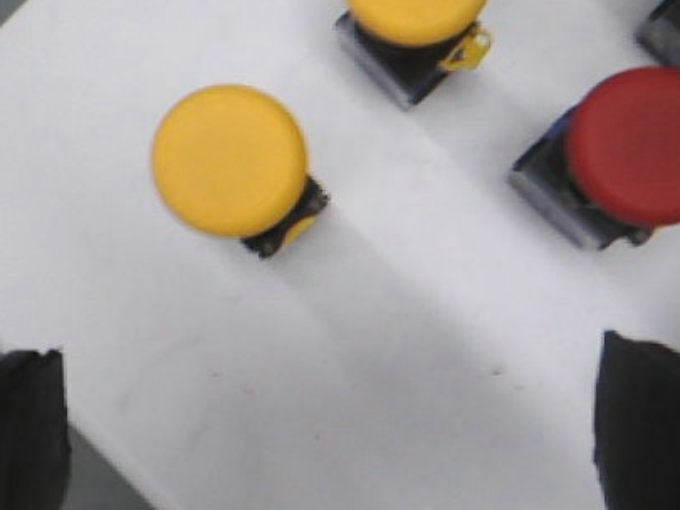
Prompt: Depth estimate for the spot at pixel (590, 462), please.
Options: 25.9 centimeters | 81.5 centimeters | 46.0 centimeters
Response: 25.9 centimeters

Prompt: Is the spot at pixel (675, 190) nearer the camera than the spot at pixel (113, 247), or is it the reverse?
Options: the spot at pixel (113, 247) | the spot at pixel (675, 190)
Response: the spot at pixel (675, 190)

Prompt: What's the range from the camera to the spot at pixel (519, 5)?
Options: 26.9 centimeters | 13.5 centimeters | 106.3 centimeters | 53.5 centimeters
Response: 26.9 centimeters

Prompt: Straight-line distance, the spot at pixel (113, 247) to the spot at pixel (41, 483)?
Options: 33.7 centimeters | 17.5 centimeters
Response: 17.5 centimeters

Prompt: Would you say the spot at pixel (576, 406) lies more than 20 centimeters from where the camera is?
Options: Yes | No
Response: Yes

